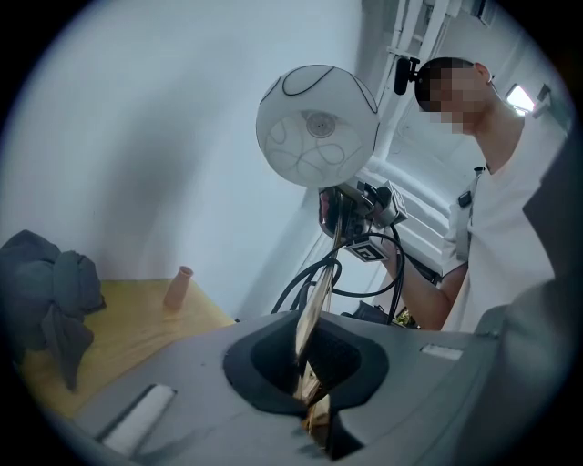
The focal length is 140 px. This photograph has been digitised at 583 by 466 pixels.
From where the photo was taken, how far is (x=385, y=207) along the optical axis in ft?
0.66

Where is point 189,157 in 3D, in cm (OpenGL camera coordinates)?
(-28.5, 20.9, -29.6)

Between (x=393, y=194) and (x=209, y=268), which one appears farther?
(x=209, y=268)

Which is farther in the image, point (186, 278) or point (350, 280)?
point (350, 280)

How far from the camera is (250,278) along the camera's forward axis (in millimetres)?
1150

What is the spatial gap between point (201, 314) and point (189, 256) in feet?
0.75

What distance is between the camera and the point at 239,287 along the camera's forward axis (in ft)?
3.31

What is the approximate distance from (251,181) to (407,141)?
2174 millimetres

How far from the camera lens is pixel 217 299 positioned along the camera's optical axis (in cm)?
78.4

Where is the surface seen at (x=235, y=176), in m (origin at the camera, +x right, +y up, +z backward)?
(-0.234, 0.227, -0.502)

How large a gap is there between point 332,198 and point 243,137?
0.43 m

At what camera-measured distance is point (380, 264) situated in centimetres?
124.1

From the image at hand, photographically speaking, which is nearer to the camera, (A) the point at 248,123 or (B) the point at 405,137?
(A) the point at 248,123

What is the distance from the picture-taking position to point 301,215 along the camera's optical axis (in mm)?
1409

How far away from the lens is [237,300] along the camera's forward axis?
1.10 m

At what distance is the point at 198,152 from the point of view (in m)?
0.31

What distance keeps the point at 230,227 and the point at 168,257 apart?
0.31m
